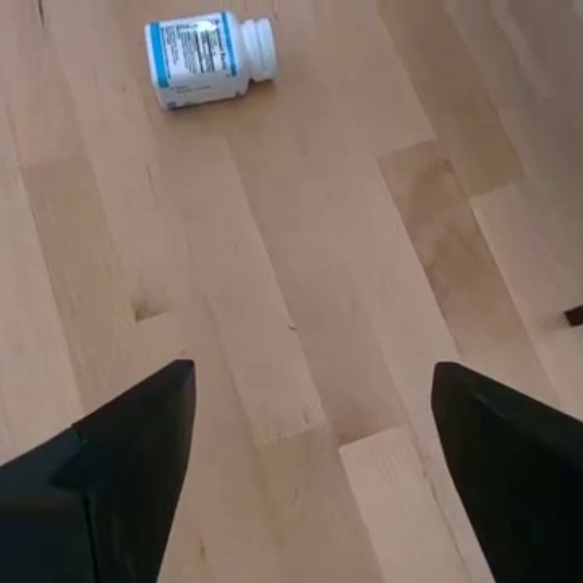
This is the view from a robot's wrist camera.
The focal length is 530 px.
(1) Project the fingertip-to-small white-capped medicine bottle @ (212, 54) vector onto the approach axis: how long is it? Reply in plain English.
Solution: For the fingertips to be even with the small white-capped medicine bottle @ (212, 54), the arm must advance 27.7 cm.
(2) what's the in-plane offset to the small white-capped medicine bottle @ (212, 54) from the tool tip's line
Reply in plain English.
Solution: Aiming the tool tip at the small white-capped medicine bottle @ (212, 54) without moving forward requires 4.7 cm left and 7.9 cm up.
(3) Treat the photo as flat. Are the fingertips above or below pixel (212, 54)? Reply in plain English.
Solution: The fingertips appear below pixel (212, 54) in the photo.
